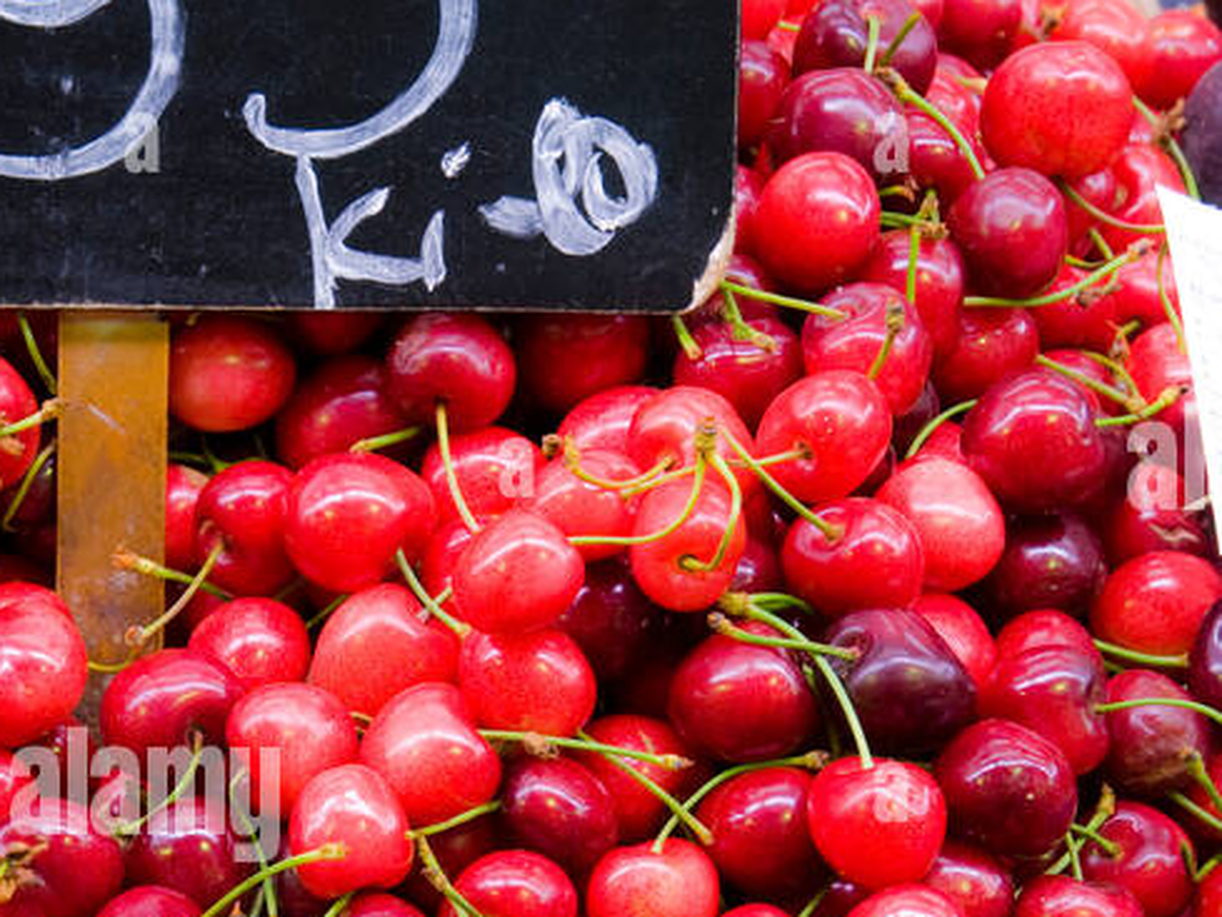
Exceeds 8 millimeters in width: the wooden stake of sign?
yes
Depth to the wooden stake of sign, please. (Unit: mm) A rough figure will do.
684 millimeters
